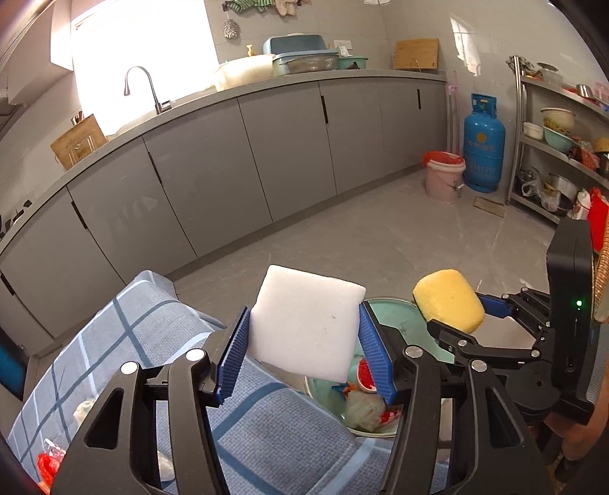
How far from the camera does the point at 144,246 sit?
0.922 meters

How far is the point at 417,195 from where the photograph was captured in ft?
4.348

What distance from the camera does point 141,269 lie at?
0.958 meters

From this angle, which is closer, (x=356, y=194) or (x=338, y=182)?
(x=338, y=182)

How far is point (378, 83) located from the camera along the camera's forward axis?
3.444 ft

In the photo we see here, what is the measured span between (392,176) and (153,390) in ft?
5.451

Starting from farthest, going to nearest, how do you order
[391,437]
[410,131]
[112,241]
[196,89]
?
1. [410,131]
2. [196,89]
3. [112,241]
4. [391,437]

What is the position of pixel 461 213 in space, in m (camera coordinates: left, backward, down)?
(-0.918, -1.112, -0.208)

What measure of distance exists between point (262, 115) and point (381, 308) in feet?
3.035

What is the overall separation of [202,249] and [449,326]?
1.112 m

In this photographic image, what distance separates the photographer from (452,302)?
17.7cm

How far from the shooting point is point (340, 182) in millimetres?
1286

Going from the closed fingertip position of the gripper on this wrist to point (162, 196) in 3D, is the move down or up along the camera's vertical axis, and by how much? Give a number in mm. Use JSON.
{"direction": "up", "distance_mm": 266}

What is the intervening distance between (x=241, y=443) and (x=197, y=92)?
1.609 m

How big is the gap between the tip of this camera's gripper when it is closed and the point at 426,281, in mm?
135

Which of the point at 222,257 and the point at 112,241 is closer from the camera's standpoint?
the point at 112,241

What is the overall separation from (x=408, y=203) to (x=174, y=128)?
1271mm

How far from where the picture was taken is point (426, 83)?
46.68 inches

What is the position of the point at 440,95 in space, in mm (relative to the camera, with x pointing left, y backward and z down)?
(-1072, -1293, -1196)

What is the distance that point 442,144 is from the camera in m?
1.562

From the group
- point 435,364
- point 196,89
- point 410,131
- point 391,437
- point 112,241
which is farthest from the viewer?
point 410,131

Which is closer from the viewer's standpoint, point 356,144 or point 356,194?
point 356,144

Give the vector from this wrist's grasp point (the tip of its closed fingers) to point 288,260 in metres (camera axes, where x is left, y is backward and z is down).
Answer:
(0.063, -0.960, 0.012)

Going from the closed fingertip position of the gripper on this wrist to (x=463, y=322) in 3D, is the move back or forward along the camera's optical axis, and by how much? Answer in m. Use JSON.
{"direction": "forward", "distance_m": 0.031}

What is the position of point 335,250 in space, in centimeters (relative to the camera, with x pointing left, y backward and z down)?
(-15.6, -108.4, 0.3)

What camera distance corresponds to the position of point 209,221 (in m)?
1.035

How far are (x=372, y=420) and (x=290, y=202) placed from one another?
3.460ft
